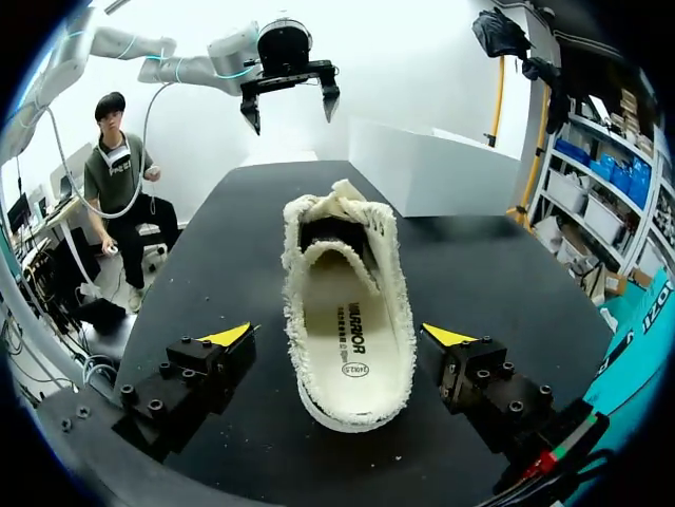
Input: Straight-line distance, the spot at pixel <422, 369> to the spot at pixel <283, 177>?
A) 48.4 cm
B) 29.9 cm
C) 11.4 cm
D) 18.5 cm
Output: A
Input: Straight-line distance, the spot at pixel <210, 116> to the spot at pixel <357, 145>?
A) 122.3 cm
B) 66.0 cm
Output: A
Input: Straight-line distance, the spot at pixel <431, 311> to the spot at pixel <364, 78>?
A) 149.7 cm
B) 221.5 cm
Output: A
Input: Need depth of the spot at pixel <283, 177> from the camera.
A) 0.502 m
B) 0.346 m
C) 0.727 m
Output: A
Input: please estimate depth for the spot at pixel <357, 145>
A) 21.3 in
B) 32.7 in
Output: A
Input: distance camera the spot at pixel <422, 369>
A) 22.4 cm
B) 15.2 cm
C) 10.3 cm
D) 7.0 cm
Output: B
